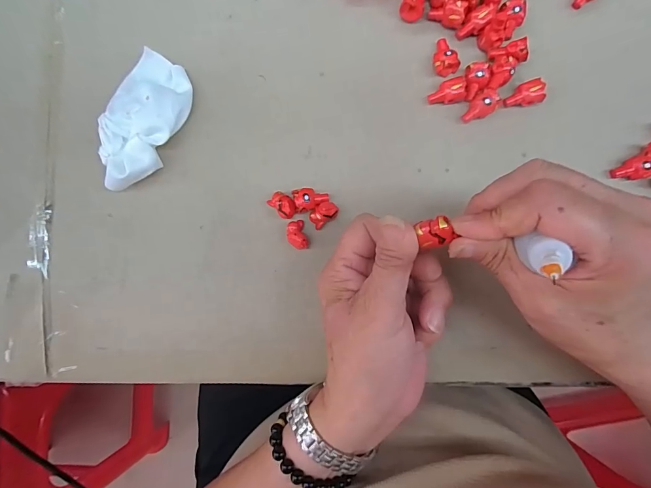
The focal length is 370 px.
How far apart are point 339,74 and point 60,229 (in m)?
0.236

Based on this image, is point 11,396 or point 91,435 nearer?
point 11,396

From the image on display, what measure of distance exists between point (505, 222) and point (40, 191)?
12.09 inches

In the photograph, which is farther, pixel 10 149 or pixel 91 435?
pixel 91 435

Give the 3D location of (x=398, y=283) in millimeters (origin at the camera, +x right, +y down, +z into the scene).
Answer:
(38, 21, 203)

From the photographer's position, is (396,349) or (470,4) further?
(470,4)

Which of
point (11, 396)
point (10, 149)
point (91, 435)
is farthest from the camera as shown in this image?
point (91, 435)

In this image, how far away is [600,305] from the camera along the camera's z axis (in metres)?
0.176

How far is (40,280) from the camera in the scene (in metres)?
0.257

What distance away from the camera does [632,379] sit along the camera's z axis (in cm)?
20.5

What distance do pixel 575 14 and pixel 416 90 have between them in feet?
0.420

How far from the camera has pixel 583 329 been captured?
18.7 centimetres

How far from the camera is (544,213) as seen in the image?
0.170m

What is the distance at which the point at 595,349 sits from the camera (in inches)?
7.61

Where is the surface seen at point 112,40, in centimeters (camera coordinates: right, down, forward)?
(-16.1, -15.4, 26.9)

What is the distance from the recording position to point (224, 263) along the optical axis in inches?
10.46

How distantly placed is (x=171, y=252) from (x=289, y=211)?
9.1 cm

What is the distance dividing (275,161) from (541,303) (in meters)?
0.186

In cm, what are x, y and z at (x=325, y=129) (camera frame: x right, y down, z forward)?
(-0.1, -8.5, 27.6)

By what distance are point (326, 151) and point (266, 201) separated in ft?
0.191

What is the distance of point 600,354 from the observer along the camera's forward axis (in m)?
0.195

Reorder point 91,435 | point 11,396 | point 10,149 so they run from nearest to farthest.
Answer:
point 10,149, point 11,396, point 91,435

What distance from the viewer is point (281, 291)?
267 millimetres
